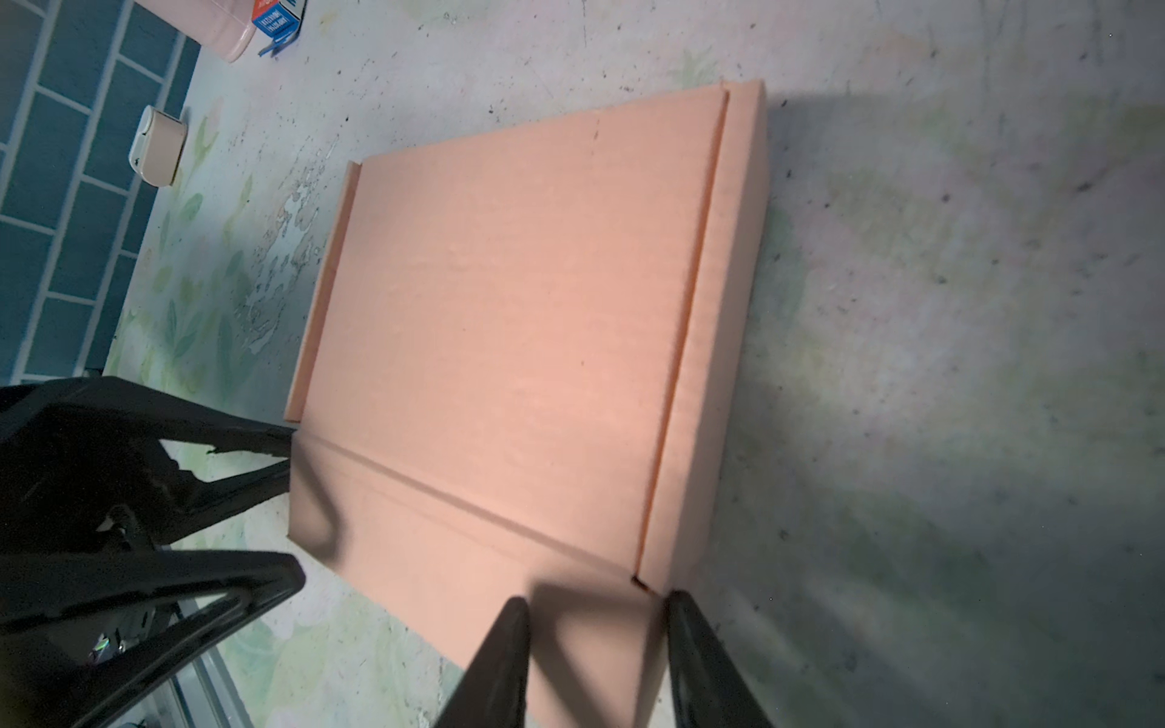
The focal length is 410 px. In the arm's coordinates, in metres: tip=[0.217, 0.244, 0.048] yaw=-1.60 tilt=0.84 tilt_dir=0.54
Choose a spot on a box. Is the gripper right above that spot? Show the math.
Box: at (511, 395)
Going straight down, the gripper lands at: (588, 616)
Error right in the image ≈ -0.018 m
Error up in the image ≈ 0.048 m
Image right, in the arm's axes = (cos(yaw), sin(yaw)) = (cos(-1.60), sin(-1.60)) = (-0.029, -1.000)
Image up, in the arm's axes = (-sin(yaw), cos(yaw)) = (1.000, -0.029)
Move = error right · image right + error up · image up = -0.018 · (-0.029, -1.000) + 0.048 · (1.000, -0.029) = (0.049, 0.017) m
Goal = tip + move = (0.217, 0.244) + (0.049, 0.017) = (0.266, 0.261) m
Length of the move = √(0.049² + 0.017²) = 0.052 m
Lined up (within 0.02 m)? 0.052 ≥ 0.02, so no
